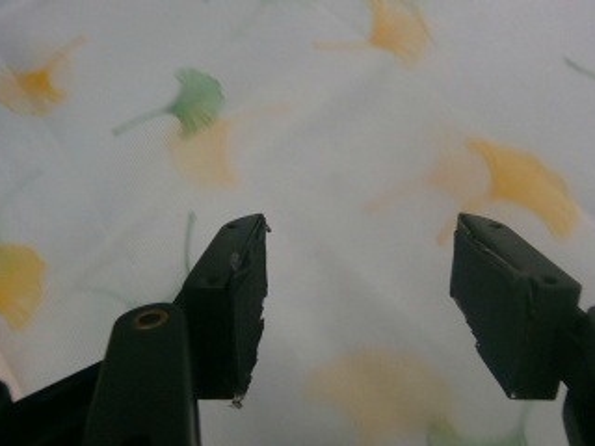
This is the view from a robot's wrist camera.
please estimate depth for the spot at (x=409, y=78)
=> about 20.4 centimeters
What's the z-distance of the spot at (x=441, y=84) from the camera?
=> about 20.0 centimeters
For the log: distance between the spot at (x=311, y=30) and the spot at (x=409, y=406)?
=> about 20.0 centimeters
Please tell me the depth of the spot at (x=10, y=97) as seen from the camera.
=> about 24.0 centimeters
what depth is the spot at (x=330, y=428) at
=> about 14.0 centimeters
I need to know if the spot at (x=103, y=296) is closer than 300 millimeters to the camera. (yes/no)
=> yes
